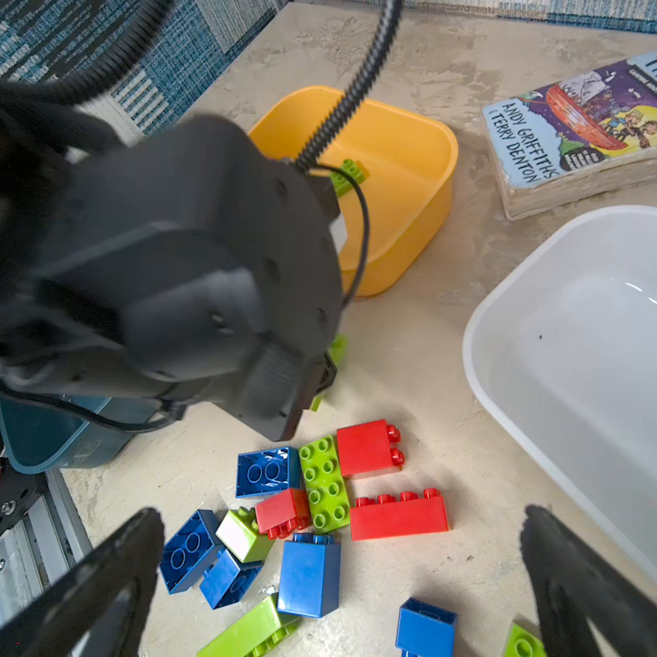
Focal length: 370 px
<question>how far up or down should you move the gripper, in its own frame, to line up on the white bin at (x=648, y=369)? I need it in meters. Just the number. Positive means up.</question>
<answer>-0.052</answer>
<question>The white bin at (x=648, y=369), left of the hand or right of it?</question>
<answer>right</answer>
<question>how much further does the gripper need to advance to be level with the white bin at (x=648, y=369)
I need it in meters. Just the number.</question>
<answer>0.156</answer>
